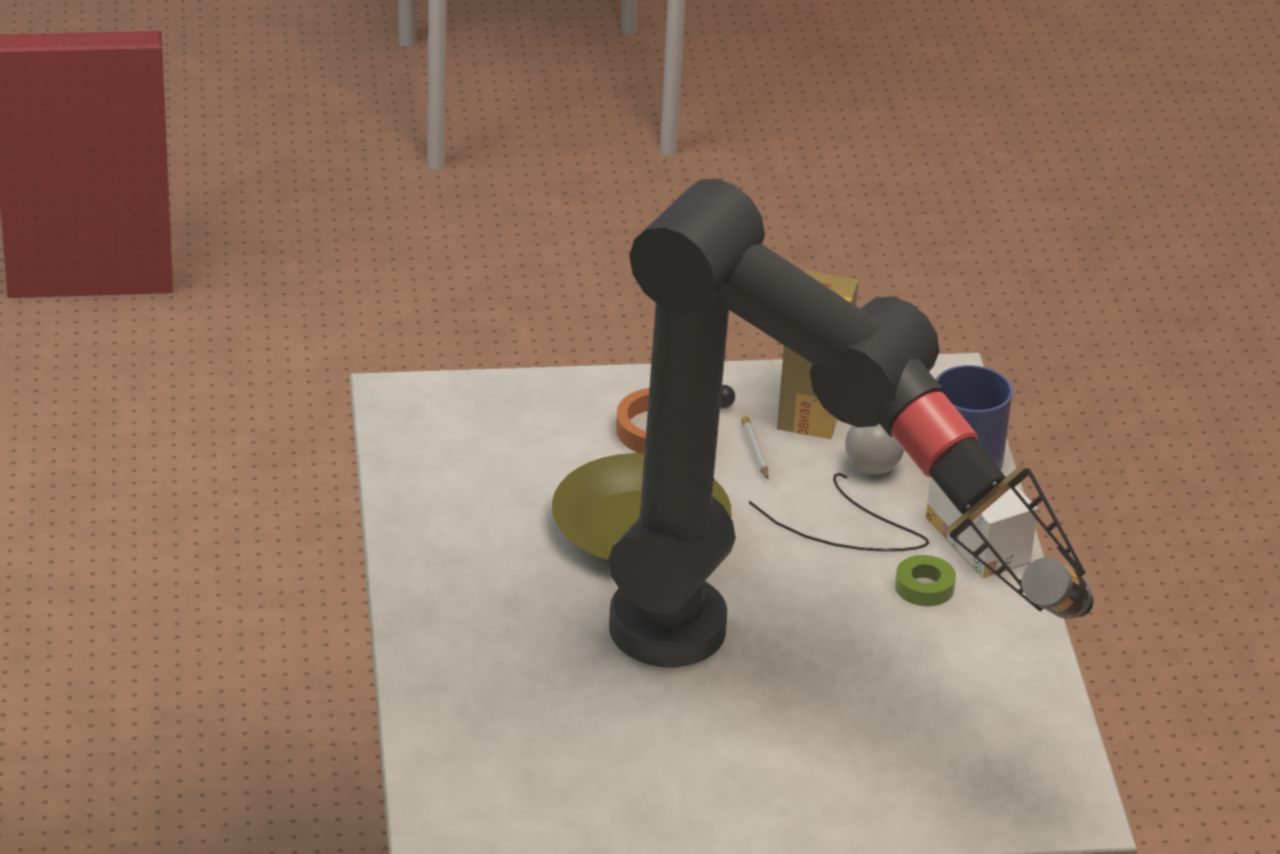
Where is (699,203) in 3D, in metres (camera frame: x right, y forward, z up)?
(0.057, 3.502, 0.216)

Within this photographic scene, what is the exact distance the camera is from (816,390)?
11.912 feet

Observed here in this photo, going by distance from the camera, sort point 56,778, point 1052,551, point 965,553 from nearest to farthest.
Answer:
point 965,553
point 56,778
point 1052,551

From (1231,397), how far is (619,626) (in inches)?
74.16

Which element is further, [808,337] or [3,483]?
[3,483]

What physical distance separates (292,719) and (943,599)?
119.1 centimetres

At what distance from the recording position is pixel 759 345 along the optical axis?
5.47 m

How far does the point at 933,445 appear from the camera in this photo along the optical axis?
3564mm

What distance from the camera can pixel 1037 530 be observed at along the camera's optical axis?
514.1 cm

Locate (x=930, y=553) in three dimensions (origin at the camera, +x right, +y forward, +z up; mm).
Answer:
(316, 3950, -138)

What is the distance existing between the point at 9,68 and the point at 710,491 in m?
1.93

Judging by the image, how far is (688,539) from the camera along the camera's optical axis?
12.171 feet

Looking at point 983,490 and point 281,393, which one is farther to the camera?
point 281,393

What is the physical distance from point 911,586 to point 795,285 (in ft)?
1.54

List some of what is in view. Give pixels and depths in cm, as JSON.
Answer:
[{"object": "ball", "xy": [872, 449], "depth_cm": 401.5}]

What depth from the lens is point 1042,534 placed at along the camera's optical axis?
5134 millimetres

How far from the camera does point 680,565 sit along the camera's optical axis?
3.69 meters

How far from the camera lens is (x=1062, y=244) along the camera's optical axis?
18.773 ft
